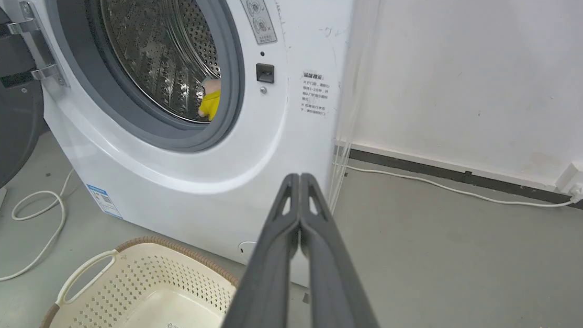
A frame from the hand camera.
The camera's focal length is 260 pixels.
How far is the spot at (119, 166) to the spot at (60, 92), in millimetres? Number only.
172

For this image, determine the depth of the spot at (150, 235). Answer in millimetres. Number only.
693

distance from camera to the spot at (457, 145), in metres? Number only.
0.802

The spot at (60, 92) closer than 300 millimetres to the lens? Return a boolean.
false

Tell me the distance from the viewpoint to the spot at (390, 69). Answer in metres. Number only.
0.744

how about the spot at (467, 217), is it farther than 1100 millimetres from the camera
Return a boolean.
false

